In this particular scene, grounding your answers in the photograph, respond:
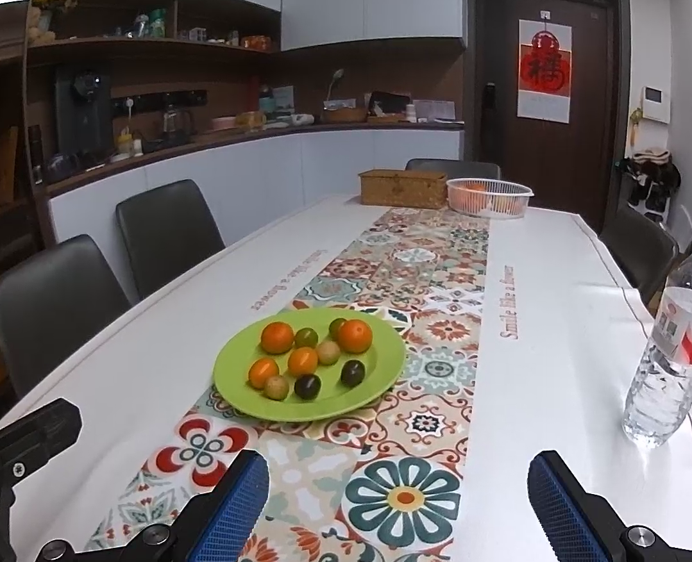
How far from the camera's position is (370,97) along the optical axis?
2.22 meters

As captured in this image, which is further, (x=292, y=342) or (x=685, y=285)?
(x=292, y=342)

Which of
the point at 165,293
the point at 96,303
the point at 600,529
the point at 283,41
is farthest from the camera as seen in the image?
the point at 283,41

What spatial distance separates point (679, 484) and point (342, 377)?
36.1 cm

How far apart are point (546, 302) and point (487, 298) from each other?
10.0 centimetres

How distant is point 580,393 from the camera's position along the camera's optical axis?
1.205 ft

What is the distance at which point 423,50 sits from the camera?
1995 mm

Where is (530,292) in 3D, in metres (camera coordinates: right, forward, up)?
(0.301, 0.602, -0.013)

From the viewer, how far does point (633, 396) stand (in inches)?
11.54

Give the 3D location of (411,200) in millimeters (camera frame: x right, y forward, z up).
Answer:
(191, 1166, 244)

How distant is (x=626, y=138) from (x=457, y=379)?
7.398 feet

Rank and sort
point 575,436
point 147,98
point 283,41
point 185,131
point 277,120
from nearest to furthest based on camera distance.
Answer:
1. point 575,436
2. point 147,98
3. point 185,131
4. point 283,41
5. point 277,120

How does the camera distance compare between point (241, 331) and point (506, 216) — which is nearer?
point (241, 331)

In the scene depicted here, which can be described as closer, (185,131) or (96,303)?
(96,303)

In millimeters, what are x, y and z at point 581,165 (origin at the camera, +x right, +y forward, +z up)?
(1435, 2108, 789)

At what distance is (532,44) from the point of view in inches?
76.38

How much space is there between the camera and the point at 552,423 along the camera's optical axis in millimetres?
331

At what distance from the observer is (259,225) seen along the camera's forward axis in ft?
6.13

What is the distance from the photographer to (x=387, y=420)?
1.186 ft

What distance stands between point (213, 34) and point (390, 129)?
3.822ft

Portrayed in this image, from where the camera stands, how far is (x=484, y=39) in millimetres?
2035

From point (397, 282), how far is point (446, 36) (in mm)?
1732

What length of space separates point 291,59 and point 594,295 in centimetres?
230.3
